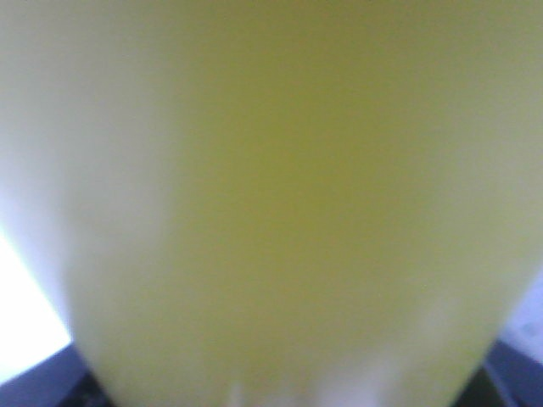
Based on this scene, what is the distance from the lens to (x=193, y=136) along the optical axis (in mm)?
91

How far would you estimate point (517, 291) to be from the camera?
9.8cm

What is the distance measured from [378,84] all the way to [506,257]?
3.5 cm

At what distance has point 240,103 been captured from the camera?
89 millimetres

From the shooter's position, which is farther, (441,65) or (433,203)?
(433,203)

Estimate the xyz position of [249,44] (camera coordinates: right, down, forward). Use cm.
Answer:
(-0.4, -2.7, 7.6)

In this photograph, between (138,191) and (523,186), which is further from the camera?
(138,191)

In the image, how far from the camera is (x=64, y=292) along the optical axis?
0.098m

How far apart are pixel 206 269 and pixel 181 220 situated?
0.039ft

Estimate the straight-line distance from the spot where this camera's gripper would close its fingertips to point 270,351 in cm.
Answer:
2.7

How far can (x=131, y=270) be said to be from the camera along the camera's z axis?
3.66 inches

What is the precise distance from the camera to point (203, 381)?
68mm

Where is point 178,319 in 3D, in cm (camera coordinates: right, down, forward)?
(-2.0, 2.8, 9.2)

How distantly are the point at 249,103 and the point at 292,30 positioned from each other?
26 mm

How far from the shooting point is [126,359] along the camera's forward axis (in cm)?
9.1

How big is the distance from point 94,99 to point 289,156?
0.042 meters

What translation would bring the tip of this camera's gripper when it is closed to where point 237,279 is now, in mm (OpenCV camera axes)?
(-10, -13, -25)

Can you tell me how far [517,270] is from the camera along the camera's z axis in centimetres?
7.2

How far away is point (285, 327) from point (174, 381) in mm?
29

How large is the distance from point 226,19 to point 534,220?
0.191ft

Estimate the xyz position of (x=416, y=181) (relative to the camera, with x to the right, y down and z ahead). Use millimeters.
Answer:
(28, -2, 81)

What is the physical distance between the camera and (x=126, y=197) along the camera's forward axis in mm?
92

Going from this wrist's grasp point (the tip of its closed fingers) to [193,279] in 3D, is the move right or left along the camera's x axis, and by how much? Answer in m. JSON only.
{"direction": "left", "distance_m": 0.020}

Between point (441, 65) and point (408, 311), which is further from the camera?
point (408, 311)
